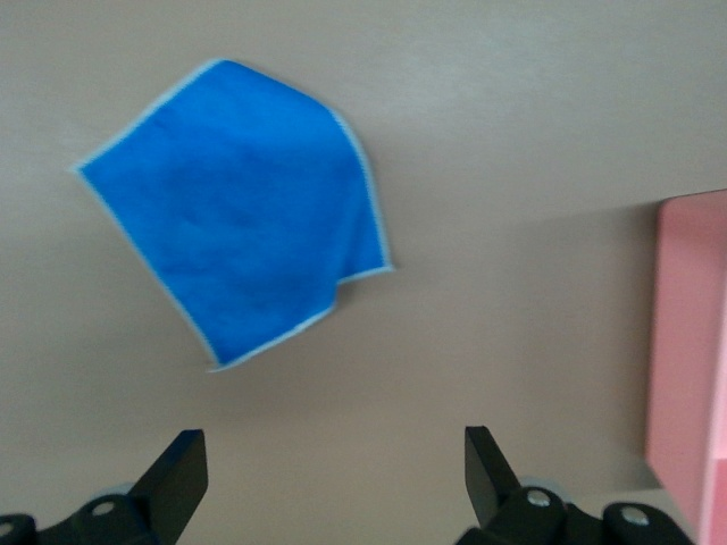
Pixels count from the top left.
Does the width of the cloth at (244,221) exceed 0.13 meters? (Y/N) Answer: Y
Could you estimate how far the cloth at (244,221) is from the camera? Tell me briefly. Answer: The z-distance from the camera to the cloth at (244,221) is 0.410 meters.
